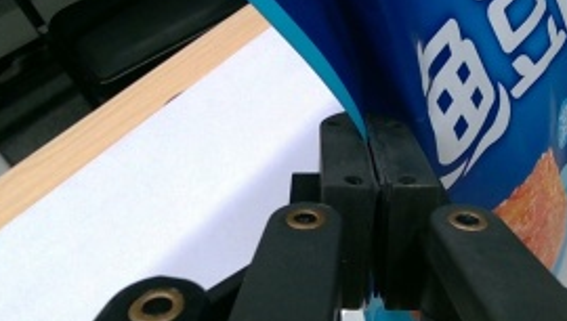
**Which is the closer of the two, the surface at x=45, y=118 or the surface at x=416, y=179?**
The surface at x=416, y=179.

**Checking: how far is the surface at x=217, y=139 from the surface at x=416, y=179?**
11.2 inches.

**Which is closer to the camera if you compare the surface at x=217, y=139 and the surface at x=557, y=122?**
The surface at x=557, y=122.

**Check whether the distance from the camera to the surface at x=278, y=38 exceeds 9 inches. Return a boolean.**
True

**What depth would a depth sensor at the camera report for the surface at x=421, y=137?**
4.1 inches.

